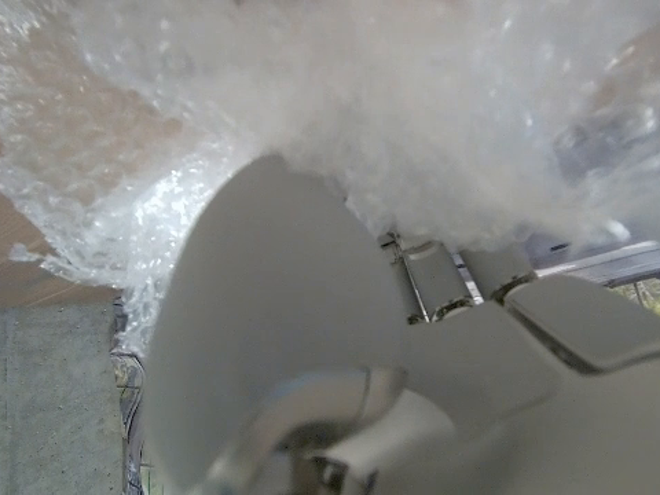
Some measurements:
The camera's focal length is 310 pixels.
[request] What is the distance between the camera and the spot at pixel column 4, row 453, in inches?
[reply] 30.1 in.
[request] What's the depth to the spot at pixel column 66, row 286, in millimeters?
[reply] 768 mm.
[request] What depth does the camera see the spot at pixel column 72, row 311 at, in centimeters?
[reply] 95.7 cm.
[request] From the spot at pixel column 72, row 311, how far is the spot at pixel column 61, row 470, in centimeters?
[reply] 37.2 cm.
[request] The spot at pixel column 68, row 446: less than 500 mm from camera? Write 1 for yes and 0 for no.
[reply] 0
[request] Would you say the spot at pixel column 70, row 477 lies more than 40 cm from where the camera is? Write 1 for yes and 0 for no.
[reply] 1
